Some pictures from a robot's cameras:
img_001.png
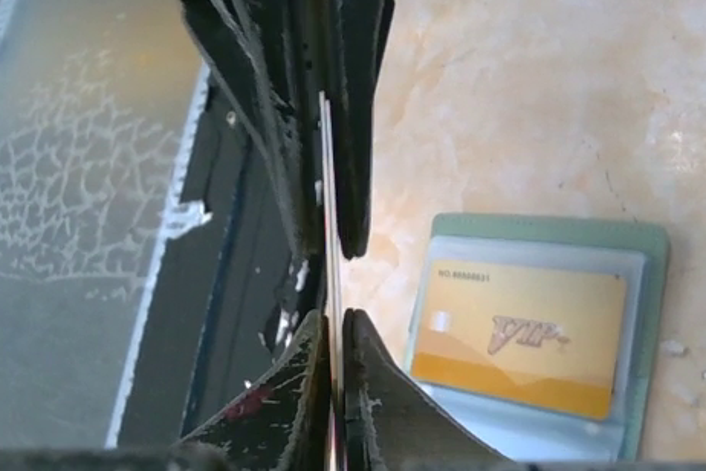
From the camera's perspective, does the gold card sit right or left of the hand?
Right.
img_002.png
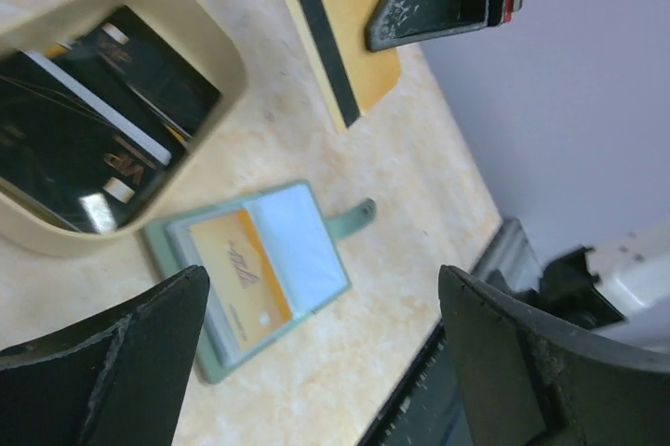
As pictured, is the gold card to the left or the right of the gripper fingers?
Left.
